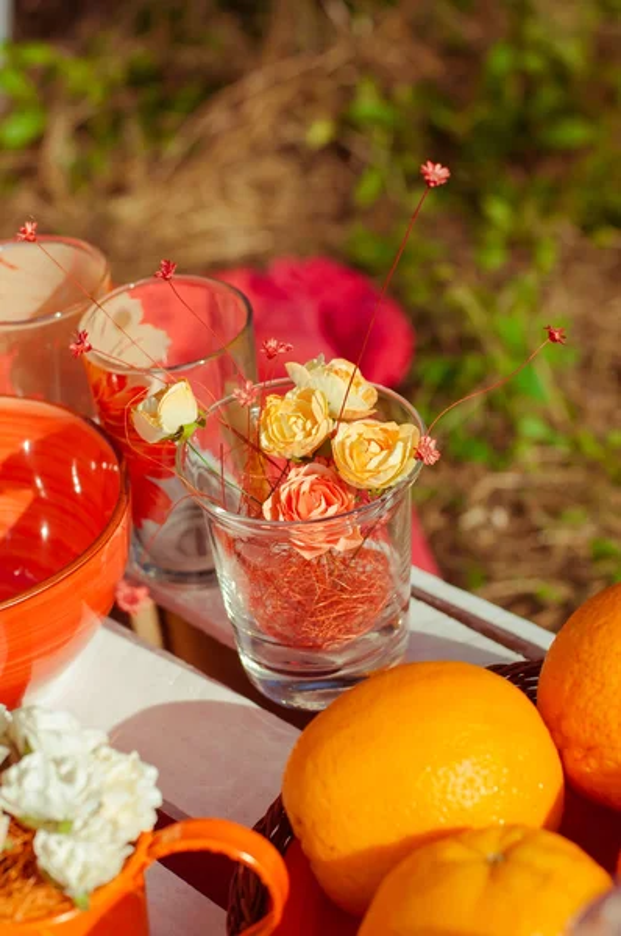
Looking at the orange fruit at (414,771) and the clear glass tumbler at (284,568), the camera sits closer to the orange fruit.
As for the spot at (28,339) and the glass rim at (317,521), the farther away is the spot at (28,339).
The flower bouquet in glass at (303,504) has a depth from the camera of 53.6 cm.
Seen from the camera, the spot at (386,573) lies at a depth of 57.6 cm.
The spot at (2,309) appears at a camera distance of 68.7 cm.
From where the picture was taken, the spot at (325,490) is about 53.9 cm away.
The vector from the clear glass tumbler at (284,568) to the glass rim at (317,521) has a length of 3.1 cm.
